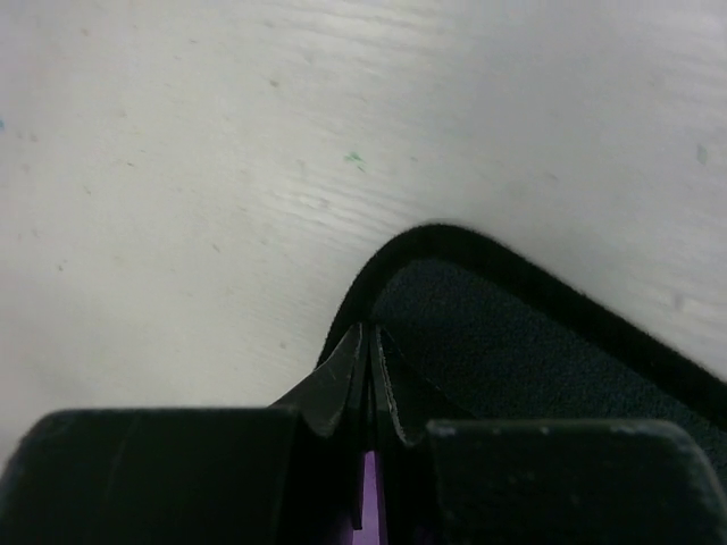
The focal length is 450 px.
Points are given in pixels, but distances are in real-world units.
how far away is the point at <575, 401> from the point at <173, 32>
6.5 inches
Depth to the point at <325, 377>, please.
3.8 inches
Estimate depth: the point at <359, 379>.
3.8 inches
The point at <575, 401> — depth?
5.2 inches
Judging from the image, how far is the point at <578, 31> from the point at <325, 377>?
3.8 inches
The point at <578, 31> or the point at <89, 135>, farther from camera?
the point at <89, 135>
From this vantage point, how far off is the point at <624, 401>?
5.0 inches
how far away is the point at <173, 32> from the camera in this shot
5.4 inches
